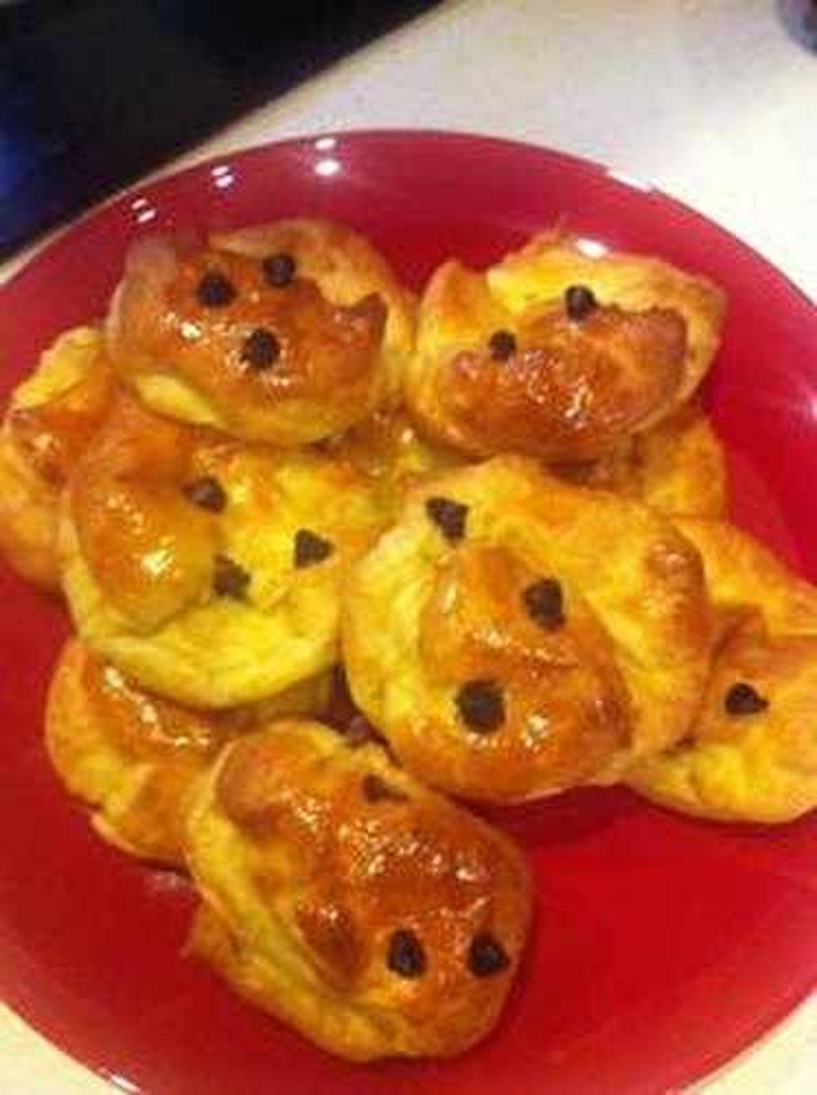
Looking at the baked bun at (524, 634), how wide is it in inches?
3.6 inches
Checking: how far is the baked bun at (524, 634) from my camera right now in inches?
25.4 inches
